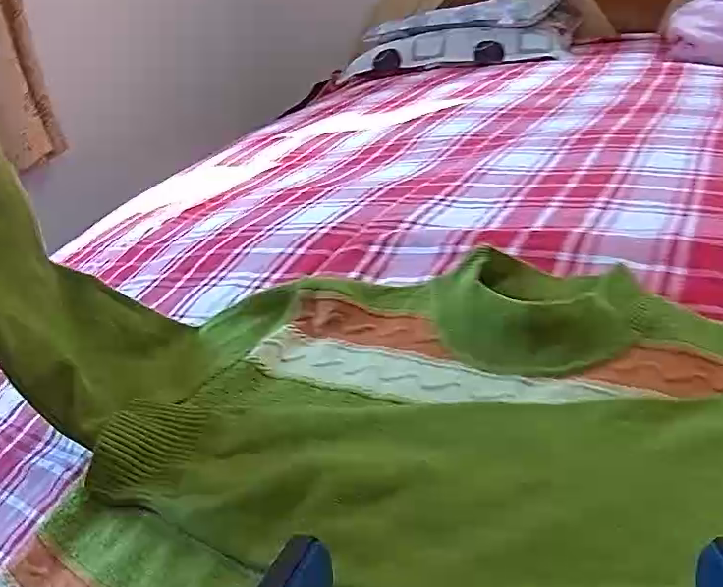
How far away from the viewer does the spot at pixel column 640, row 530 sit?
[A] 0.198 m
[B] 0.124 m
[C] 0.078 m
A
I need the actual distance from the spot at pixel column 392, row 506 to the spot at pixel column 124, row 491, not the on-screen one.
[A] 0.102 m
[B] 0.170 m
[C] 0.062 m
B
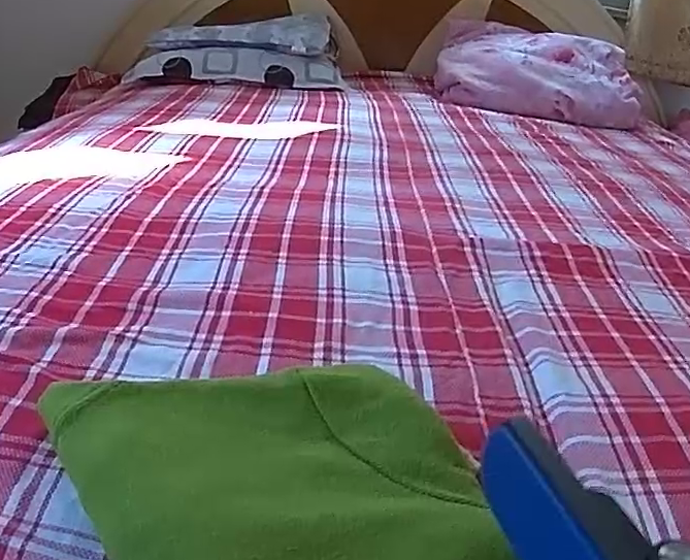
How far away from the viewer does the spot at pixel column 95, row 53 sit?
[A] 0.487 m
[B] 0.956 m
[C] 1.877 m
C
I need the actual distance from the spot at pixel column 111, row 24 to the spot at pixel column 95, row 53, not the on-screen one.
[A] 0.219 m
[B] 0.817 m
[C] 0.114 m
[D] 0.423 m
C
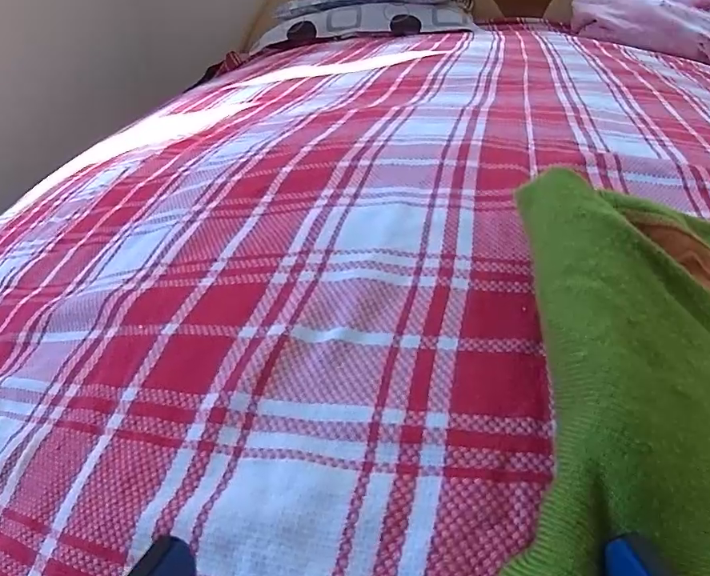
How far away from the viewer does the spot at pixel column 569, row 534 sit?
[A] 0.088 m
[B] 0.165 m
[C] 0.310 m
A
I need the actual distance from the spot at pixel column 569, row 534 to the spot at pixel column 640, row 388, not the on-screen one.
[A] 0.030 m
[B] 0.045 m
B
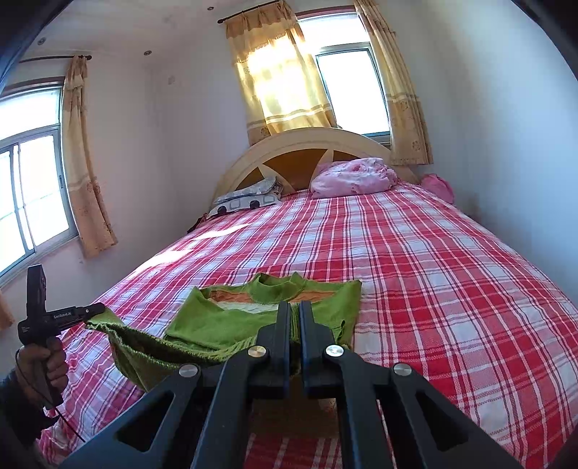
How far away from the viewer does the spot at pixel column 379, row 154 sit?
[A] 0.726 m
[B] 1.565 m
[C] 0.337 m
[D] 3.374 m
B
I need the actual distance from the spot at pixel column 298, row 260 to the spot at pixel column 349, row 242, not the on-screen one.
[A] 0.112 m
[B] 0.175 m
B
